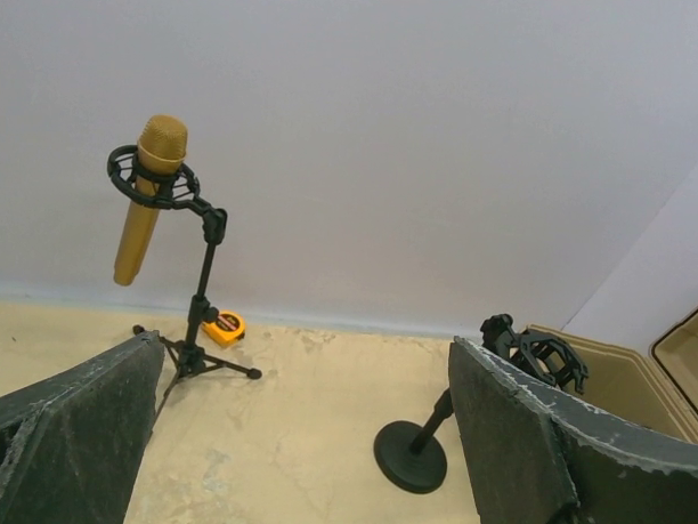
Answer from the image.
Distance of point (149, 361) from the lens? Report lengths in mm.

132 millimetres.

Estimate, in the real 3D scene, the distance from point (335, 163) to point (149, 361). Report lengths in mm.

603 millimetres.

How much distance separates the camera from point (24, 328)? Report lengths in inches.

25.7 inches.

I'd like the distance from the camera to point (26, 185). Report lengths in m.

0.620 metres.

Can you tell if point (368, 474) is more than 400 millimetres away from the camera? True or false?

True.

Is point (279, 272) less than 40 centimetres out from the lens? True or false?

False.

